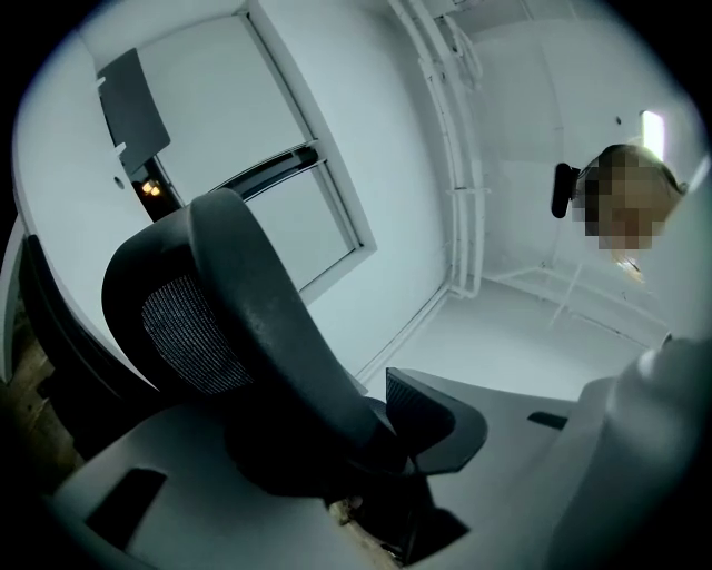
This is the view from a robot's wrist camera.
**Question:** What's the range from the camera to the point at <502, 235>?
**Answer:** Approx. 176.7 centimeters.

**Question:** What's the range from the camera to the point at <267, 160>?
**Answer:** Approx. 75.7 centimeters.

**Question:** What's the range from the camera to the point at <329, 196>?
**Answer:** Approx. 107.5 centimeters.

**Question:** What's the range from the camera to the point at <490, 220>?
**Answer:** Approx. 177.7 centimeters.

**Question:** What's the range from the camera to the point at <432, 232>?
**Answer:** Approx. 160.8 centimeters.

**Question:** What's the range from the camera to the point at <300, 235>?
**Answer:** Approx. 105.6 centimeters.

